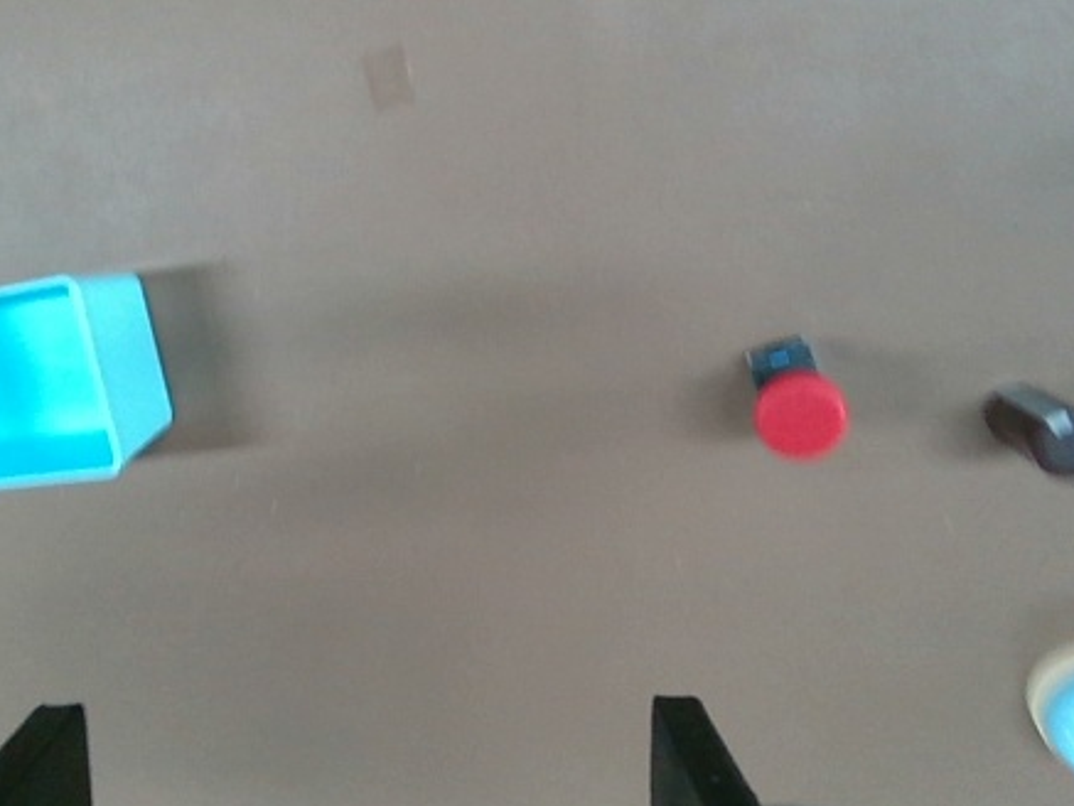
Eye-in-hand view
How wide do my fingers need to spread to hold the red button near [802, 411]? 0.037 m
